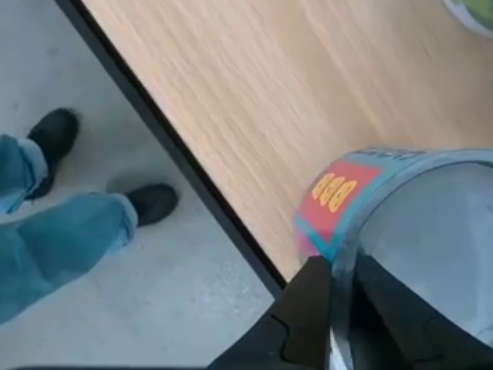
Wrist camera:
Q1. Which way should I jog the tool to line it up with the can at (460, 216), left or right?
A1. Right.

Q2. Estimate depth: the can at (460, 216). No need to be exact. Spell it out.
A2. One hundred twenty-two millimetres.

Q3. Find how much the can at (460, 216) is above or below the end effector axis, per the wrist camera. No need to be exact. Spell it out.
A3. Up: nine millimetres.

